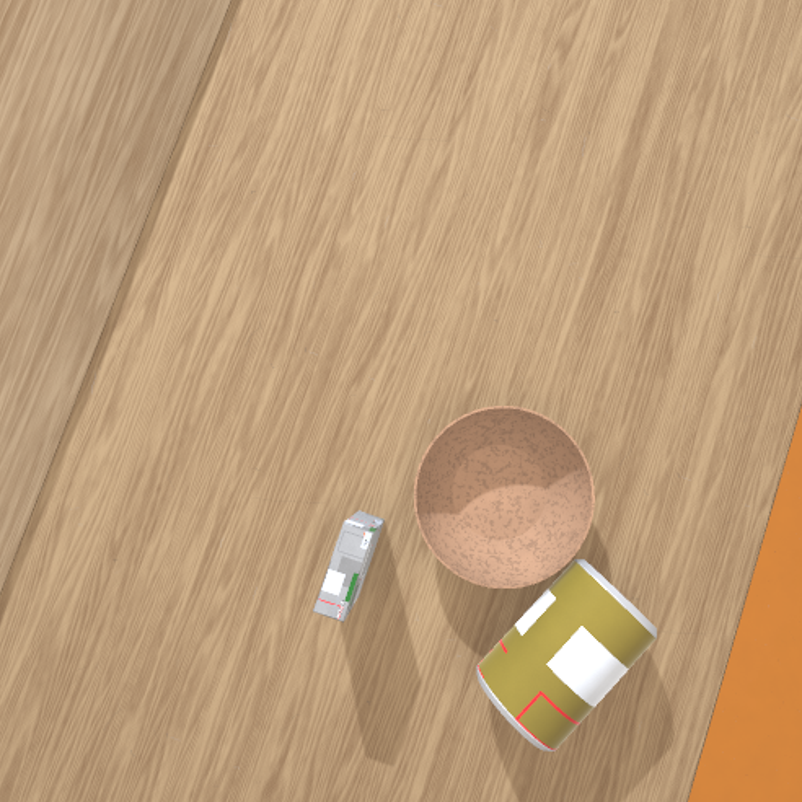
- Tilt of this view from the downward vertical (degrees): 5°
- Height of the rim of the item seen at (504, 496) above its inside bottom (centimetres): 4 centimetres
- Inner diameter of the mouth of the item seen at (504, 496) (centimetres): 12 centimetres
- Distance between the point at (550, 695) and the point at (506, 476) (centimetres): 15 centimetres
